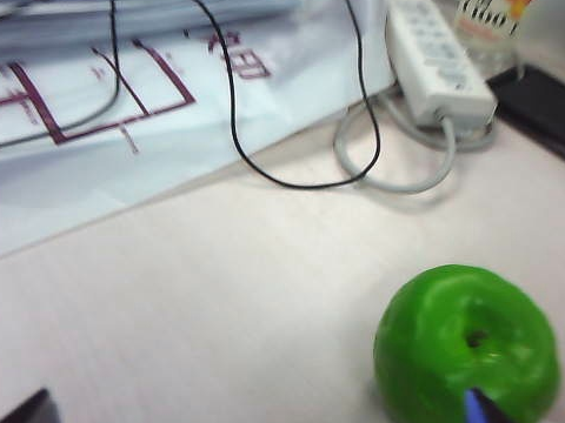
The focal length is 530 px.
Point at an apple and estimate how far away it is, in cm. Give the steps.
Pixel: (458, 361)
Endpoints: (378, 385), (550, 324)
Apparent size = √((550 − 378)² + (385 − 324)²) = 182 px
Real size ≈ 7.9 cm
Depth = focal length × real size ÷ apparent size = 530 × 7.9 ÷ 182 = 23.0 cm
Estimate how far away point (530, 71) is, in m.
0.53
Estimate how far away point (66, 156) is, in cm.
33.0
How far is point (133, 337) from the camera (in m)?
0.27
